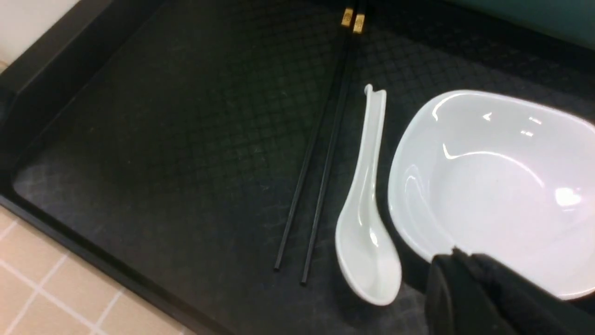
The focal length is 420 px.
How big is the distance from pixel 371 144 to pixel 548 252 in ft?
0.416

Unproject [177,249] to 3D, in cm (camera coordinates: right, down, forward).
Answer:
(-8.4, 4.9, 27.7)

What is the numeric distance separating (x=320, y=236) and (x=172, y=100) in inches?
6.32

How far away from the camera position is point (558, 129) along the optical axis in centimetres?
26.7

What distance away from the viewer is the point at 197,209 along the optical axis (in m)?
0.289

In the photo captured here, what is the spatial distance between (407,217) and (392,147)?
66 millimetres

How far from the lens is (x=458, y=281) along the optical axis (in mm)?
94

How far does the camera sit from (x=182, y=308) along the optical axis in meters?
0.260

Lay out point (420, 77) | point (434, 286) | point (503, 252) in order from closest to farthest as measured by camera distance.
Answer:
point (434, 286)
point (503, 252)
point (420, 77)

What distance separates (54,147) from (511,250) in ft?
1.072

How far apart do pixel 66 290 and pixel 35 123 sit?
5.18 inches

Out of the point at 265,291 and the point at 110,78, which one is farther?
the point at 110,78

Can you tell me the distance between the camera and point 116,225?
0.941ft

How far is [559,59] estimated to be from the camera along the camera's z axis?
1.055 feet

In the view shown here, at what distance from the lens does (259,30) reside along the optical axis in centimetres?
35.6

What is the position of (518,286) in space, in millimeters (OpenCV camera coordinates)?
(46, 24, 93)

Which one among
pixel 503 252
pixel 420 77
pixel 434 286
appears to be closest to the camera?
pixel 434 286

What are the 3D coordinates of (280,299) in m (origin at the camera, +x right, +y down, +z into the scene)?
(-0.016, 0.076, 0.259)

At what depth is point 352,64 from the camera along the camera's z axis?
33.4 cm

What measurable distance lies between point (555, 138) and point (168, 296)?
26.3cm

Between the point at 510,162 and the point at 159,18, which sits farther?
the point at 159,18

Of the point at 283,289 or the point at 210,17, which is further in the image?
the point at 210,17

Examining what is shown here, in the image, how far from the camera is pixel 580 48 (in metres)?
0.314
